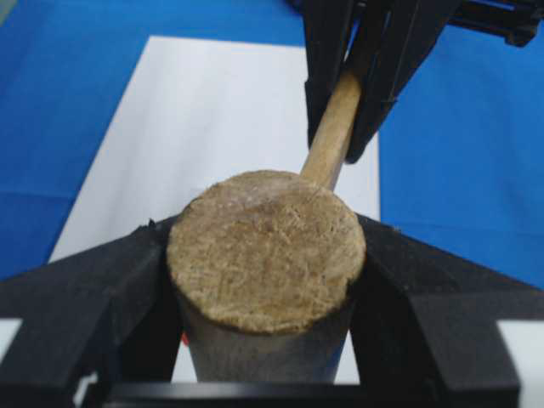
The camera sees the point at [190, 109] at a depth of 471 mm.
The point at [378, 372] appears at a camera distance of 118 mm.
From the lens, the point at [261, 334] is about 97 mm away.
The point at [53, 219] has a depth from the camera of 395 mm.
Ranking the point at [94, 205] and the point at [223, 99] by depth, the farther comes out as the point at [223, 99].
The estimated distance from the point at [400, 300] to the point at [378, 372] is 30 mm.
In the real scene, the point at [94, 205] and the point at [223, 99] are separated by 151 mm, point to point.
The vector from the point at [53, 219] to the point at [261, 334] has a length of 334 mm.
